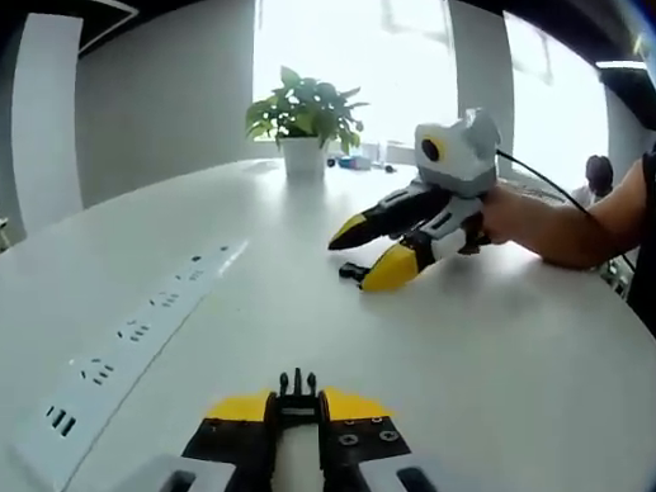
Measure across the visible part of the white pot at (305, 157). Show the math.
True span ≈ 12.4 cm
Edges: (284, 158), (325, 158)
Apparent span = 325 - 284 = 41 px
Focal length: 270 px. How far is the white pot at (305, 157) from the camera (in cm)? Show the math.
Distance from the camera = focal length · true span / apparent span = 270 · 12.4 / 41 = 81.7 cm
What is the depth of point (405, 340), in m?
0.162
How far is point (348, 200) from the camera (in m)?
0.513
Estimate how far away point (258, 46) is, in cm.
173.9
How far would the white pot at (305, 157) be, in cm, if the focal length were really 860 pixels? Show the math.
Distance from the camera = focal length · true span / apparent span = 860 · 12.4 / 41 = 260.1 cm
